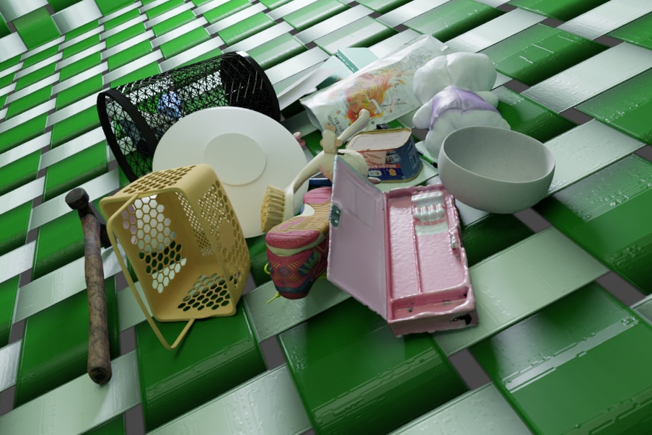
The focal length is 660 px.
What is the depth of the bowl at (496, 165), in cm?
79.0
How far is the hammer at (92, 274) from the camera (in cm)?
91.4
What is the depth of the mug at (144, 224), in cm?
100.3
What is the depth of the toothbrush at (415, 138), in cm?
98.8
